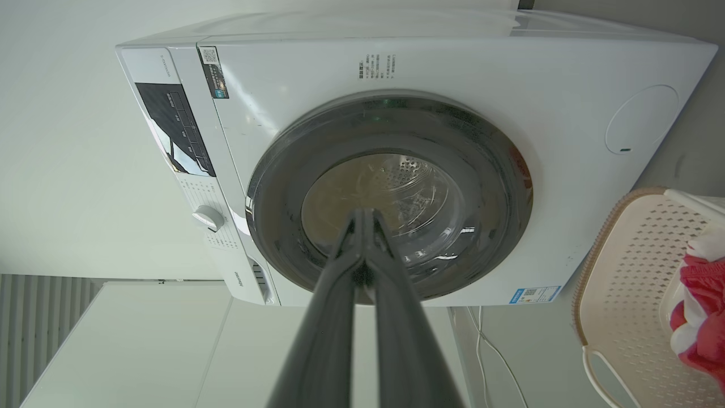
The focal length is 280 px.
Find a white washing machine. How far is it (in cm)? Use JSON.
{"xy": [474, 119], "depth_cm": 36.4}
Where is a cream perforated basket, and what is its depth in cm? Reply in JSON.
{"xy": [630, 287], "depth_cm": 45.1}
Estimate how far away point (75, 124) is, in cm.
92.3
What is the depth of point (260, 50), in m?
0.350
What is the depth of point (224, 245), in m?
0.587
